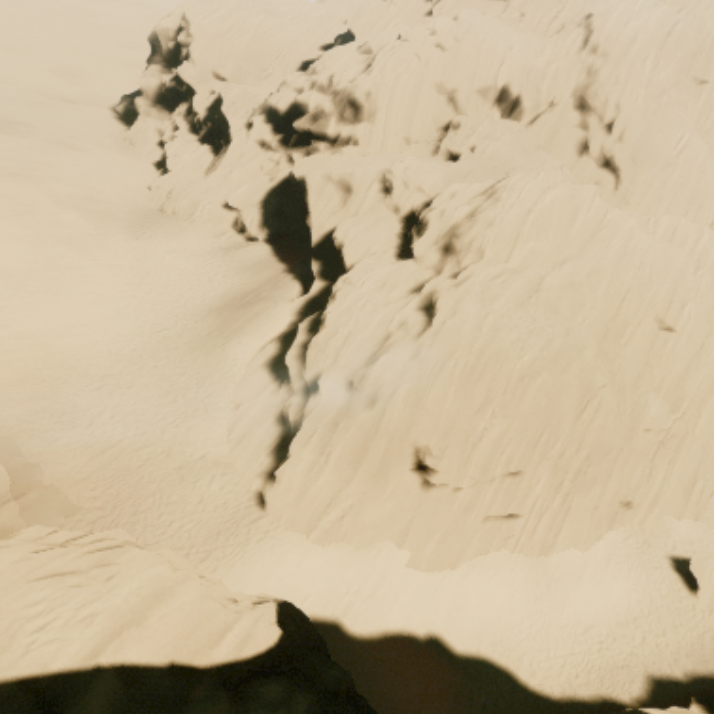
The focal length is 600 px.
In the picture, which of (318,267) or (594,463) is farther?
(318,267)

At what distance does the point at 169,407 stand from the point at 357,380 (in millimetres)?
10608

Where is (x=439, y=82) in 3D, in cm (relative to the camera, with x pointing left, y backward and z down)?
(-657, -4794, -2076)

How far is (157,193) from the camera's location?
2272 inches

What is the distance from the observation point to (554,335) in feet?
94.3

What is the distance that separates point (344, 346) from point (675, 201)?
3085cm

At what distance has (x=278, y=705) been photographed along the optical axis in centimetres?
1268

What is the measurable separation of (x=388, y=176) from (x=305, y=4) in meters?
42.3

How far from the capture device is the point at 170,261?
154ft

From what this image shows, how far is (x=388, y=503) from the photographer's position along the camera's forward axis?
28.1 meters

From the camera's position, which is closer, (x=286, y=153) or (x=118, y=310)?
(x=118, y=310)

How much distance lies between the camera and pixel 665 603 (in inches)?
1178

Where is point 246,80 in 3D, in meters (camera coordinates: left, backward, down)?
(10.63, -65.79, -27.56)

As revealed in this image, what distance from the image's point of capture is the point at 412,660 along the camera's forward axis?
973 inches

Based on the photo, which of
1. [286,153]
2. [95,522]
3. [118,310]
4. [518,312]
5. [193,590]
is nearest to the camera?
[193,590]

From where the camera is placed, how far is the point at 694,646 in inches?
1092

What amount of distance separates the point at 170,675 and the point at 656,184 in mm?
46208

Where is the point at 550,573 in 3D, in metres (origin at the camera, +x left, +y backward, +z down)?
(-10.12, -29.60, 11.29)

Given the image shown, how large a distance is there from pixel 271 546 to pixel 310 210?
27.2m

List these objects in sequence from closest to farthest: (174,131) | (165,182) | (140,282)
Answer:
(140,282)
(165,182)
(174,131)

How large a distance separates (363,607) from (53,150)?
54.9 m

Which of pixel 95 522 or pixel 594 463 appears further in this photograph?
pixel 594 463

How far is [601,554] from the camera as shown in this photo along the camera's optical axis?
31.5m
